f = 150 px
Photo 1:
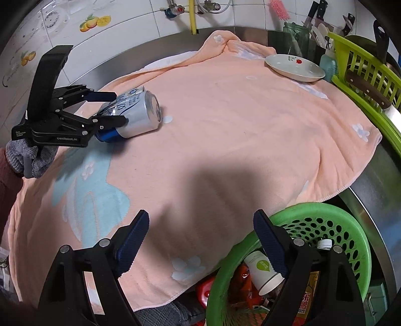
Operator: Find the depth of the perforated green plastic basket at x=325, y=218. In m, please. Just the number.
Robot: 0.167
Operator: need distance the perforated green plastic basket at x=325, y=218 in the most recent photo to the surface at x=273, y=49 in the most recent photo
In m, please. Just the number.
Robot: 0.508
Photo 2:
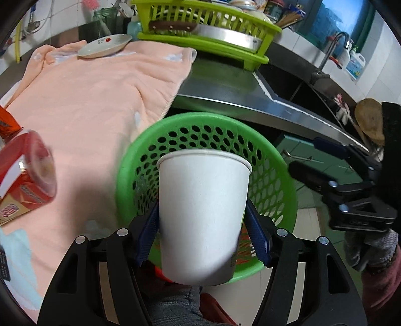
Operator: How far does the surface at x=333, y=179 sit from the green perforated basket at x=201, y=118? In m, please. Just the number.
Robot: 0.229
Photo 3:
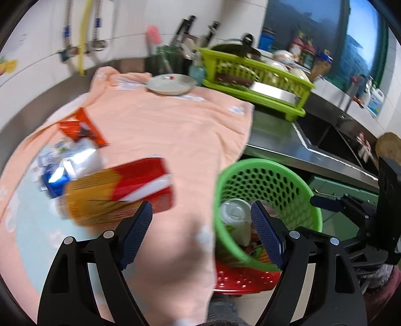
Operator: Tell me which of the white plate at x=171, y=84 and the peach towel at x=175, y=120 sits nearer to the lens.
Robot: peach towel
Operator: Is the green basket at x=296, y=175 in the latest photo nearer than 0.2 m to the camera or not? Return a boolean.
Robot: false
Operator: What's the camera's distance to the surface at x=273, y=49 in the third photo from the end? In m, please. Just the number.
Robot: 0.350
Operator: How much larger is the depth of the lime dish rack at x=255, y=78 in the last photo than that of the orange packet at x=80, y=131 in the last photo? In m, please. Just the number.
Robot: 0.237
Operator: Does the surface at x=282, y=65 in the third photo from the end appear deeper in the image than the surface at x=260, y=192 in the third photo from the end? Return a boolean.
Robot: true
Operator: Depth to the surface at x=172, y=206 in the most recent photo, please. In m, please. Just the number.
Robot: 0.195
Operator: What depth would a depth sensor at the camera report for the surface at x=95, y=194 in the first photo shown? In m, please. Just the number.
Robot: 0.191
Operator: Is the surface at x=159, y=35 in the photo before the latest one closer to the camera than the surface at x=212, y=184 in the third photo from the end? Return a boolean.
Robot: false
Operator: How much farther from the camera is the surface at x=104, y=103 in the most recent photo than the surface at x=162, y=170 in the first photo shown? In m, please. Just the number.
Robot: 0.211
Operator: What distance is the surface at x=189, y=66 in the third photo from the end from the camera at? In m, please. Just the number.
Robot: 0.387
